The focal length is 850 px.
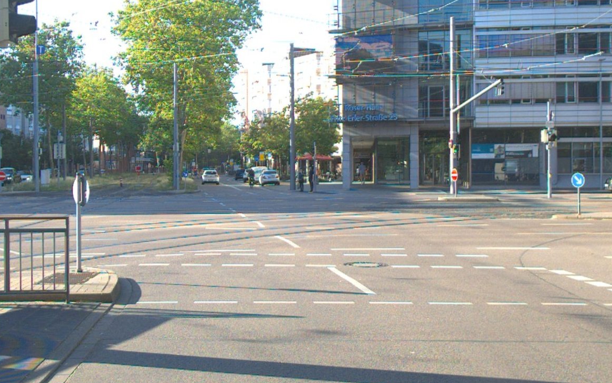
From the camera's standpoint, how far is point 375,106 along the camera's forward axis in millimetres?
62721

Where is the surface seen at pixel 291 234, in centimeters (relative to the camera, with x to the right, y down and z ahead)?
(-38, 101, 2109)

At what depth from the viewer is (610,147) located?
66249 mm

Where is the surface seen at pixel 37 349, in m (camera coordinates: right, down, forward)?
(-2.32, 1.30, 7.24)

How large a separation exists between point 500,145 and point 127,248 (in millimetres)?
49519

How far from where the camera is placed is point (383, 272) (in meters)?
13.2

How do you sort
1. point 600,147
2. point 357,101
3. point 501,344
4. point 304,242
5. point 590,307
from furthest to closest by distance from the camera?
1. point 357,101
2. point 600,147
3. point 304,242
4. point 590,307
5. point 501,344

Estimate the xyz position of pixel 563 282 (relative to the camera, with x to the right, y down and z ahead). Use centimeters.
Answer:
(366, 124, 1232)

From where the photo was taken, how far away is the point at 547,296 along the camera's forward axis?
10885 mm

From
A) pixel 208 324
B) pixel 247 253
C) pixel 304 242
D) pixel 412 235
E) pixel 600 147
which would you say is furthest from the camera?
pixel 600 147

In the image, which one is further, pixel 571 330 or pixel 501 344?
pixel 571 330

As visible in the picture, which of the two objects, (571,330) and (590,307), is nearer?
(571,330)

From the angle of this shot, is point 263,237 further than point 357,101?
No

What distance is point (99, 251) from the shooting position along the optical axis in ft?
54.7

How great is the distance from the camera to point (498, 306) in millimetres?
9965

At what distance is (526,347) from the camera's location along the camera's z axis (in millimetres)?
7635

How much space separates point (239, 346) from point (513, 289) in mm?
5098

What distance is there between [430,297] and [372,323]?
2069mm

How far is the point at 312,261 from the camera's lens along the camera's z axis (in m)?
14.7

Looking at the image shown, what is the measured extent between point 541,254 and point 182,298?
8381 mm

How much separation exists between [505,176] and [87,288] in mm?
55785

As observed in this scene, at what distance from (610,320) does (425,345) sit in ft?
8.72

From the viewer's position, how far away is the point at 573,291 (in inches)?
452
